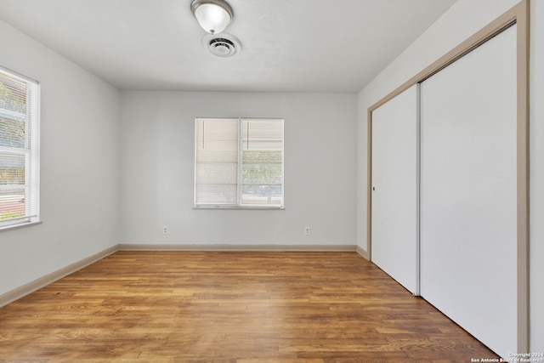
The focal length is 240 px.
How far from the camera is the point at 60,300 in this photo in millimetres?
2344

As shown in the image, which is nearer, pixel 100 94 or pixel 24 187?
pixel 24 187

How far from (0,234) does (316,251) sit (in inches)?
148

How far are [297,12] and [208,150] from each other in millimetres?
2567

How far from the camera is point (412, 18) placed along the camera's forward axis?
2.13m

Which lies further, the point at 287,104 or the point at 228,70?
the point at 287,104

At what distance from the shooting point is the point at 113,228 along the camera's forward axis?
152 inches

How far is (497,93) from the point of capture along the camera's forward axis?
63.5 inches

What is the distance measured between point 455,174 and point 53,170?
406cm

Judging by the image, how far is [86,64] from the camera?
3082mm

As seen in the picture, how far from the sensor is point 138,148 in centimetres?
401

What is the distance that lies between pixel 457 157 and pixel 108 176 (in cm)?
439

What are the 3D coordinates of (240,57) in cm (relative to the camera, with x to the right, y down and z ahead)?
(-37, -144, 282)

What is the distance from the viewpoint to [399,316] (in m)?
2.10

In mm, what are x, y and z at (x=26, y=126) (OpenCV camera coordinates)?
(-2516, -567, 2488)

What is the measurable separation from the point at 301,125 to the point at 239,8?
7.36 ft

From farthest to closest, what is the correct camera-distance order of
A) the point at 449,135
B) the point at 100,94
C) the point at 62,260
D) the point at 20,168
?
the point at 100,94 → the point at 62,260 → the point at 20,168 → the point at 449,135

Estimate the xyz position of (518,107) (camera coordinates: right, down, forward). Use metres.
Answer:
(1.46, -0.44, 1.44)

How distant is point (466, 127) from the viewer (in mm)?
1879

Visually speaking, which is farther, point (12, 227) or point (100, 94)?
point (100, 94)

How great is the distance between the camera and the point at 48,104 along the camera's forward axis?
2.69 metres

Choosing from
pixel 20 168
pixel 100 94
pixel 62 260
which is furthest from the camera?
pixel 100 94

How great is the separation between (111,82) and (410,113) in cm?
412
